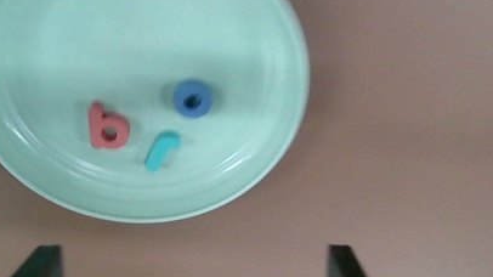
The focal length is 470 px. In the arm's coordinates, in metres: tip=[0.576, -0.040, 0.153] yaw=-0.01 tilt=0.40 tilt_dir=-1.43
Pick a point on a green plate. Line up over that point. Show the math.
Green plate: at (113, 7)
Spot straight below the gripper: (193, 68)
Error right in the image ≈ -0.045 m
Error up in the image ≈ 0.042 m
Image right, in the arm's axes = (cos(yaw), sin(yaw)) = (cos(-0.01), sin(-0.01)) = (1.000, -0.010)
Image up, in the arm's axes = (-sin(yaw), cos(yaw)) = (0.010, 1.000)
Move = error right × image right + error up × image up = -0.045 × (1.000, -0.010) + 0.042 × (0.010, 1.000) = (-0.045, 0.042) m
Goal = tip + move = (0.576, -0.040) + (-0.045, 0.042) = (0.531, 0.002) m
Length of the move = √((-0.045)² + 0.042²) = 0.062 m
Lined up to begin with (within 0.02 m)? 0.062 ≥ 0.02, so no
